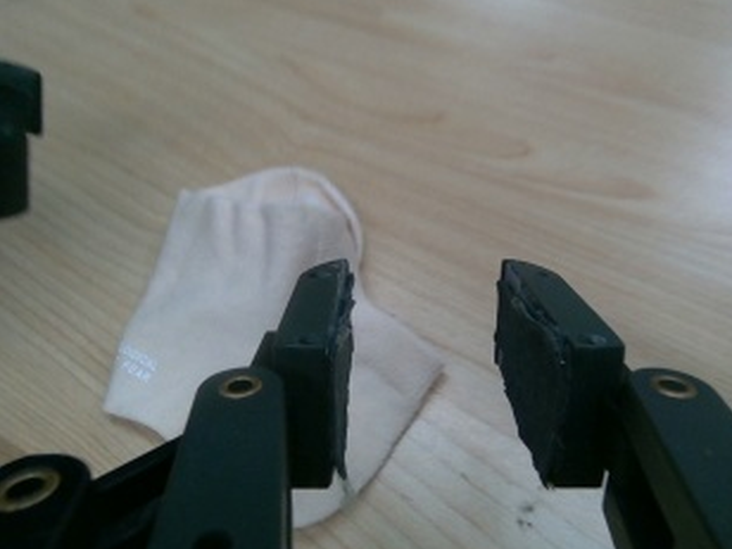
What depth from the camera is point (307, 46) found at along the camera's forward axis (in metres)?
0.27

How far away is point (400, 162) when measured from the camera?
8.55 inches

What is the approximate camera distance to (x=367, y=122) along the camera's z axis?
0.23m

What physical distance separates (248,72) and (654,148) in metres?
0.20

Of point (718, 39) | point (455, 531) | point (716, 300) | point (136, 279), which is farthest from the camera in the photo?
point (718, 39)

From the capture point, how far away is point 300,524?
144 mm

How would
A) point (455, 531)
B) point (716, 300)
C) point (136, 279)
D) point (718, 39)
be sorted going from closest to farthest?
point (455, 531)
point (716, 300)
point (136, 279)
point (718, 39)

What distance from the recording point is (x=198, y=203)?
0.22 metres

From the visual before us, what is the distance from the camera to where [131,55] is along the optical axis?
0.948 ft

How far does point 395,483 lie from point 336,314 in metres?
0.08

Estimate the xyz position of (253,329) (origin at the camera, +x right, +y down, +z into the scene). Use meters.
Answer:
(-0.039, 0.019, 0.181)

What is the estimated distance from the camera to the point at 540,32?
25.7 cm

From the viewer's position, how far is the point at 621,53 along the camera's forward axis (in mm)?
240

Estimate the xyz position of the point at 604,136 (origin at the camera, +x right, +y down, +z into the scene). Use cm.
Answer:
(9.9, -5.7, 21.1)

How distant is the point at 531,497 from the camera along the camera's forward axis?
0.459 feet

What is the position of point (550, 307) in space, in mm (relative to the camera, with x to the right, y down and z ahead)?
(27, 5, 75)

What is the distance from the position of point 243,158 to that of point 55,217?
0.08m

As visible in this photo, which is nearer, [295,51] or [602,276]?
[602,276]

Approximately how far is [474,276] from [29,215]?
0.627 feet

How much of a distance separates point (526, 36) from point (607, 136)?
7.9 cm

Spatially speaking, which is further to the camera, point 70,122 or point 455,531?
point 70,122

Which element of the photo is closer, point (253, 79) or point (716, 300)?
point (716, 300)

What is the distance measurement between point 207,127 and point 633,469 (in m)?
0.23
